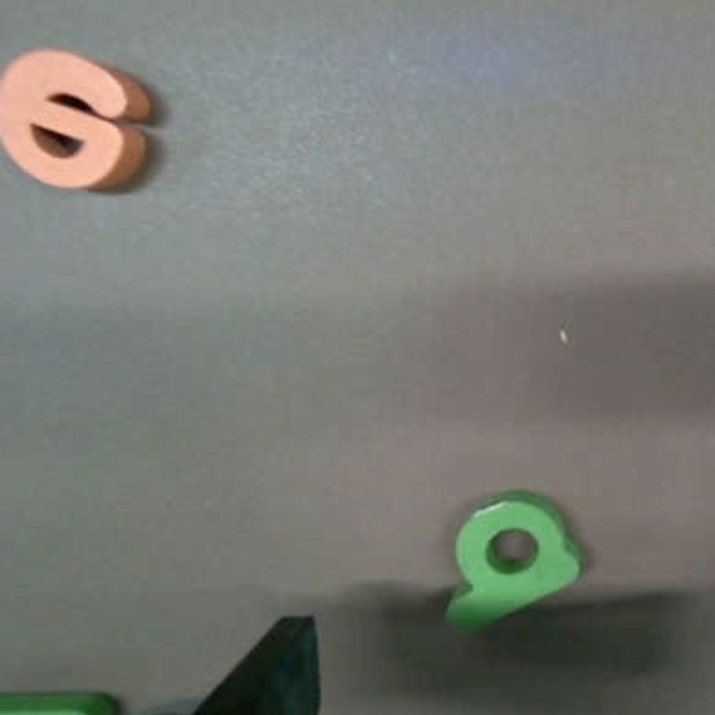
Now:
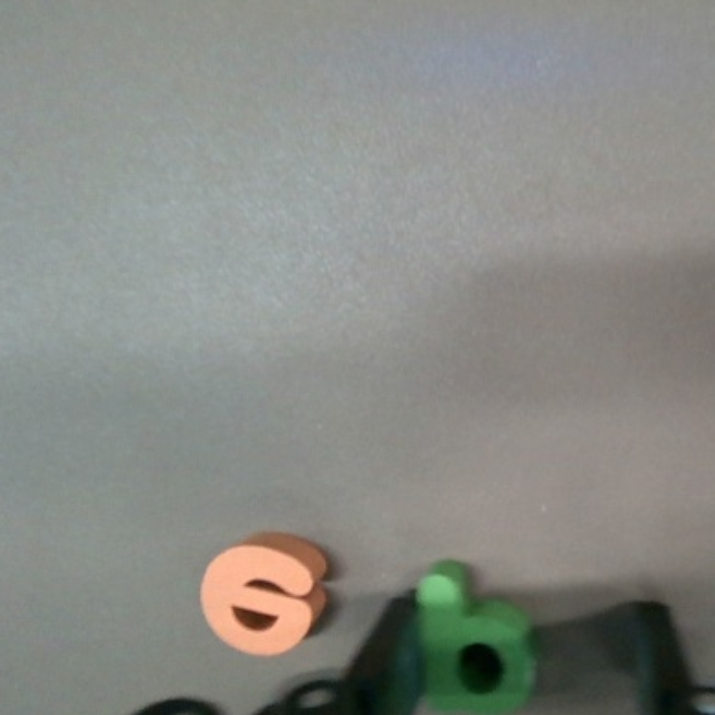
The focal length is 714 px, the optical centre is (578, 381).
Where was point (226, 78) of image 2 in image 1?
out of view
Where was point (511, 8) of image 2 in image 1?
out of view
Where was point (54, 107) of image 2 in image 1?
out of view
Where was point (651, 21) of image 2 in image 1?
out of view
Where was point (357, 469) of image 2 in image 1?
out of view
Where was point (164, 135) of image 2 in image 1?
out of view
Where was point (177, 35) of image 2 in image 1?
out of view
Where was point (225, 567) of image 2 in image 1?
[25, 74]
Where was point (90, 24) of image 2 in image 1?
out of view
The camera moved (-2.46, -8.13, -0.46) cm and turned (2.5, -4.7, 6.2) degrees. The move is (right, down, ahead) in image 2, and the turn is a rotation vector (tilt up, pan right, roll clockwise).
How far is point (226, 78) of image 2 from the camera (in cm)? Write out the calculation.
Match in image 1: out of view, so can't triangulate
Depth ≈ 14.2 cm
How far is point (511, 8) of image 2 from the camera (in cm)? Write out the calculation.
Match in image 1: out of view, so can't triangulate
Depth ≈ 13.5 cm
